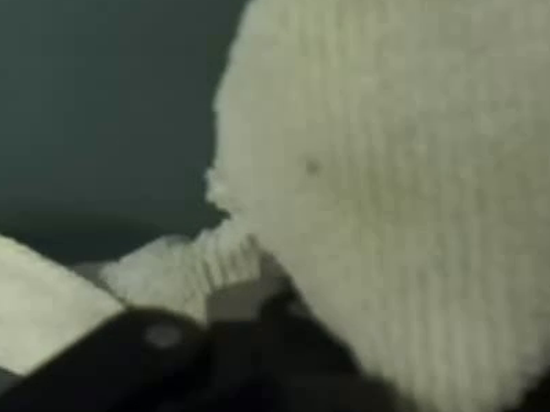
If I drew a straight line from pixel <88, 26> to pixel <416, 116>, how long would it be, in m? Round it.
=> 0.14 meters or so.
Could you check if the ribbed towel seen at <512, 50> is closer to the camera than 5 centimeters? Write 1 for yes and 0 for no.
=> 0
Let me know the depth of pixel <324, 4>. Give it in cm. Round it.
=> Roughly 12 centimeters.
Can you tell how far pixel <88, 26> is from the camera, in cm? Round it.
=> Around 24 centimeters.
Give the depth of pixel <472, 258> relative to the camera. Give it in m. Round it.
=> Somewhere near 0.12 meters.
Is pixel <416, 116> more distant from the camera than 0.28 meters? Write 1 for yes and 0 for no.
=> 0
